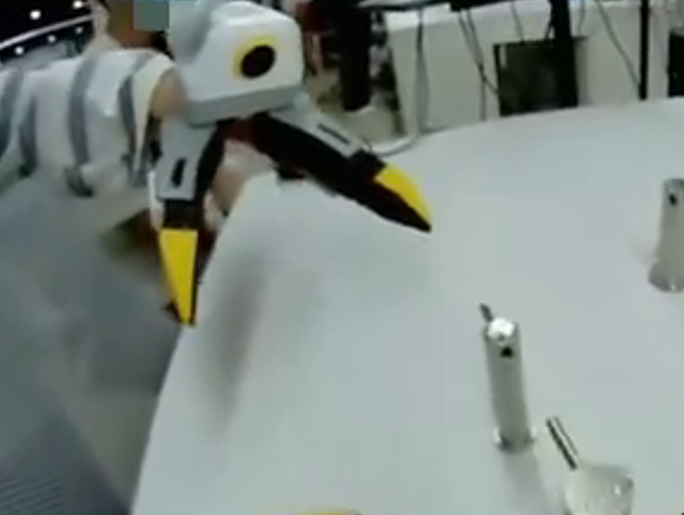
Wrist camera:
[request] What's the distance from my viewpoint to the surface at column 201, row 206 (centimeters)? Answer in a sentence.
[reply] From the lens, the surface at column 201, row 206 is about 26.7 centimeters away.
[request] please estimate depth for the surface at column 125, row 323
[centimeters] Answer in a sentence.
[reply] The distance between the lens and the surface at column 125, row 323 is 33.4 centimeters.
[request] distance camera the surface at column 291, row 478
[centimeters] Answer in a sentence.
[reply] The estimated depth of the surface at column 291, row 478 from the camera is 21.9 centimeters.
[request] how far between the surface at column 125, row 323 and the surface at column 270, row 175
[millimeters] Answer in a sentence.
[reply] Going straight from the surface at column 125, row 323 to the surface at column 270, row 175 covers 294 millimeters.
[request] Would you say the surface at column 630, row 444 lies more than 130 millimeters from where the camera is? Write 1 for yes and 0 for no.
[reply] 1
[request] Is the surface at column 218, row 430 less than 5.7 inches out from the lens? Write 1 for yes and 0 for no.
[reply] 0
